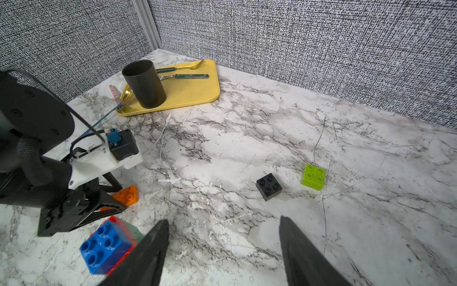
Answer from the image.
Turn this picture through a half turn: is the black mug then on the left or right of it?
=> Right.
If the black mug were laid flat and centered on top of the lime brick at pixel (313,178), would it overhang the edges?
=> Yes.
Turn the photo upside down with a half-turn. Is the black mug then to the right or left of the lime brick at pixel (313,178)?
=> Right.
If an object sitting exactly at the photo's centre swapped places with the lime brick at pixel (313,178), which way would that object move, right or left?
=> Right.
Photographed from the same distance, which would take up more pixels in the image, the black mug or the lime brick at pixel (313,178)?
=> The black mug.
